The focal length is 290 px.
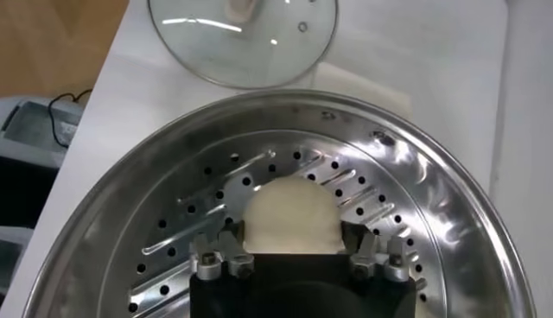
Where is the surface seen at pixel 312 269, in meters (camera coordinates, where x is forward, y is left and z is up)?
(0.156, -0.018, -0.058)

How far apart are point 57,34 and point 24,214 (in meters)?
0.763

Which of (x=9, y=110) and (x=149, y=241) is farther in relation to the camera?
(x=9, y=110)

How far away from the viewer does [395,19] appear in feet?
1.561

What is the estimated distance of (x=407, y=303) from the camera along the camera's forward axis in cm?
13.7

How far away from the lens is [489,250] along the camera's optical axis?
195 mm

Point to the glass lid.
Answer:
[243, 39]

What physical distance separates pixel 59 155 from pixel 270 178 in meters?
0.921

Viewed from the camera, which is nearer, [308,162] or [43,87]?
[308,162]

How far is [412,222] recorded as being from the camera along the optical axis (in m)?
0.246

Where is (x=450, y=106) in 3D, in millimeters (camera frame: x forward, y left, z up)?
(465, -279, 91)

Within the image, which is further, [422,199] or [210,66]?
[210,66]

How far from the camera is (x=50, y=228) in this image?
34.9cm

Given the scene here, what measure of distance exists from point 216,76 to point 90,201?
0.288m

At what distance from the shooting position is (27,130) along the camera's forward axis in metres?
0.870

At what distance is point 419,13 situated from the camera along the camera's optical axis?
486 mm

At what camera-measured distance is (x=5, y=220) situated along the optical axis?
71.9 centimetres

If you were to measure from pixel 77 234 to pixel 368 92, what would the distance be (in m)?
0.408
